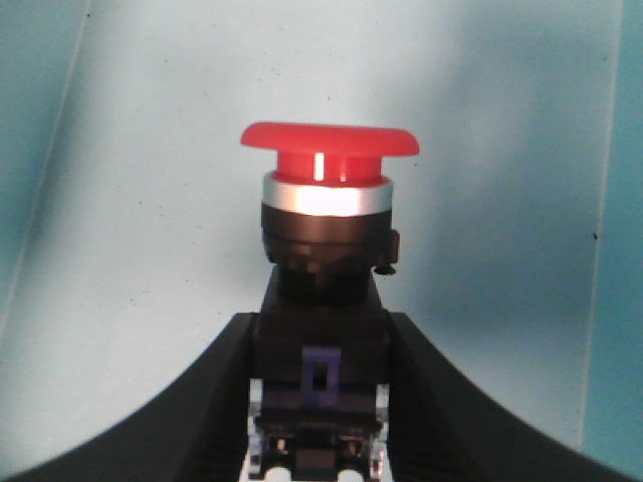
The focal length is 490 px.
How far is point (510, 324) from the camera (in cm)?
20.6
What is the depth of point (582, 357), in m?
0.199
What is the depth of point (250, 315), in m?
0.111
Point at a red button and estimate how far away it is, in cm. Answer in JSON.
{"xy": [317, 155], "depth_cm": 9.7}
